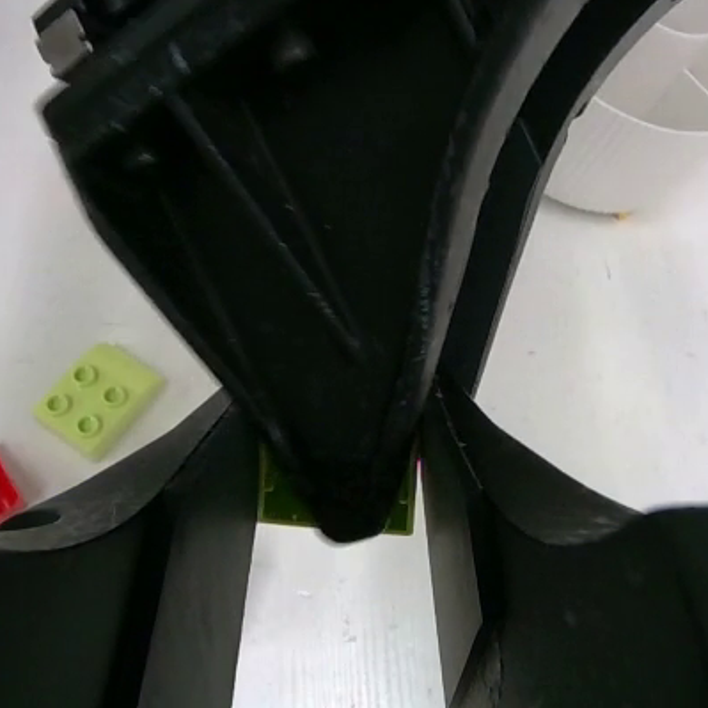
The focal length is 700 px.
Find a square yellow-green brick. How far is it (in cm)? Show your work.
Pixel: (109, 385)
Edge pixels: (63, 439), (133, 356)
Size in pixels = sqrt((133 - 63)^2 + (439 - 356)^2) = 109 px
Real size: about 4.7 cm
Distance = focal length * real size / size in pixels = 700 * 4.7 / 109 = 30.2 cm
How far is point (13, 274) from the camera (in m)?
0.34
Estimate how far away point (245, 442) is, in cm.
11.6
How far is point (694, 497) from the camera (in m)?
0.36
